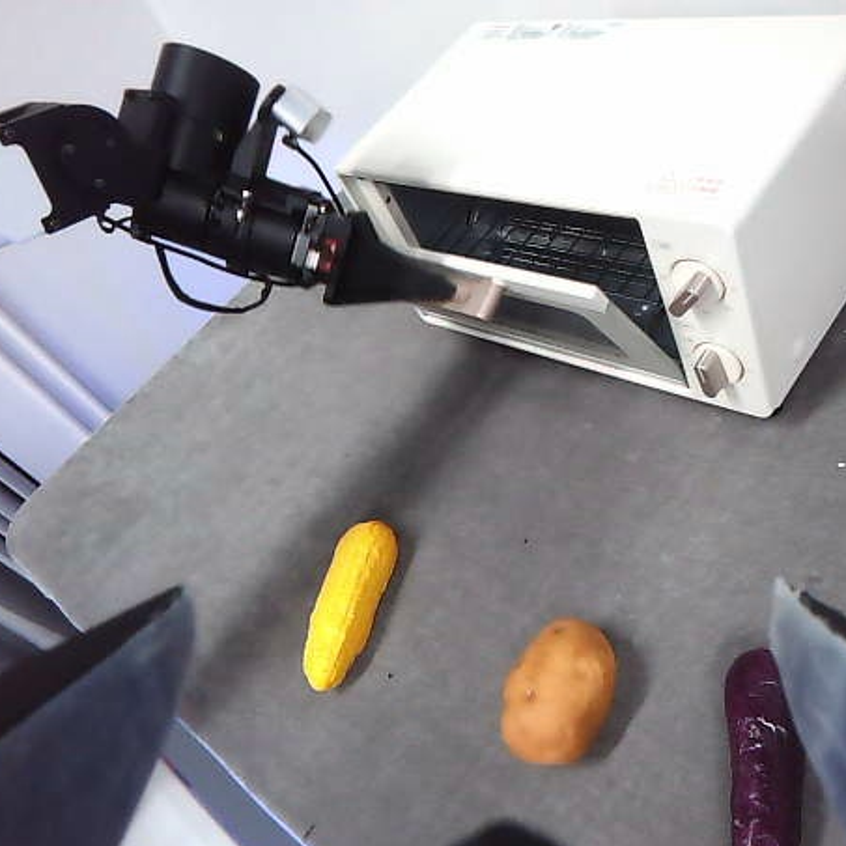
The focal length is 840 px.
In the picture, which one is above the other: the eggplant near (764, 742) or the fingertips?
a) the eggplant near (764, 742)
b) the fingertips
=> b
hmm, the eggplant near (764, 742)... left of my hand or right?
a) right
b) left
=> a
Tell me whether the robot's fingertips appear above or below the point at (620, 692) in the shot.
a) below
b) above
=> b
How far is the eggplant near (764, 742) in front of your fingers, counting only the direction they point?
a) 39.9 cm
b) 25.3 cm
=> b
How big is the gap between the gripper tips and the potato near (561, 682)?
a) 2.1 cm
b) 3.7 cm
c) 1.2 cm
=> b
